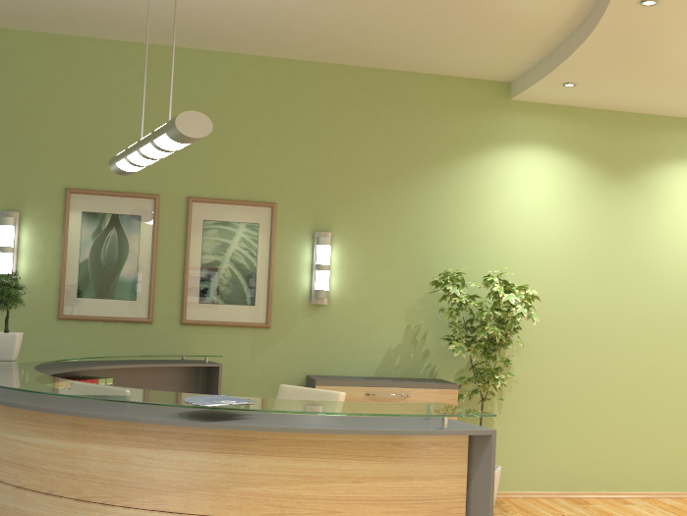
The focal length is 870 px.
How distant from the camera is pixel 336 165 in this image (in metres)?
7.08

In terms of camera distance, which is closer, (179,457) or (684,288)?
(179,457)

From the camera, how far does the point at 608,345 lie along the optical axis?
24.5 feet

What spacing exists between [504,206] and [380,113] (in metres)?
1.31

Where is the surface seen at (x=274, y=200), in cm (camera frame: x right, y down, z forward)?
(-55, -45, 696)

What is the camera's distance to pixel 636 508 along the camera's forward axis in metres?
7.03

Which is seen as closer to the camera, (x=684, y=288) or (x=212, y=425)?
(x=212, y=425)

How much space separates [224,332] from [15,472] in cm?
331

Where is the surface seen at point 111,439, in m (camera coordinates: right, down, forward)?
(-0.88, 0.69, 3.32)

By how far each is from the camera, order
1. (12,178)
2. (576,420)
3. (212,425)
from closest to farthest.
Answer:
(212,425) → (12,178) → (576,420)

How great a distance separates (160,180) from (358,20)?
78.5 inches

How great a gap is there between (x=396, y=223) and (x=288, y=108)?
4.18ft

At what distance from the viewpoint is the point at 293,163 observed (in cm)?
701

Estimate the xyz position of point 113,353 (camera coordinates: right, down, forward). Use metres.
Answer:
(-1.57, 0.65, 5.96)

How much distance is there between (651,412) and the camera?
752cm

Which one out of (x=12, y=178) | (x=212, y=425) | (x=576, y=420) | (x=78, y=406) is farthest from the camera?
(x=576, y=420)

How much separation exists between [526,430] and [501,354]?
2.21 feet

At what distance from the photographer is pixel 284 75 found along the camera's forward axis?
7028 millimetres

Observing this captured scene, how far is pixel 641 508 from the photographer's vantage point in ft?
23.1

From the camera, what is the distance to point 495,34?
6.18 m

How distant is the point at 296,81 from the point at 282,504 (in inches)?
178

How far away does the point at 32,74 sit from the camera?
262 inches

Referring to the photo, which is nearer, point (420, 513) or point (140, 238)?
point (420, 513)
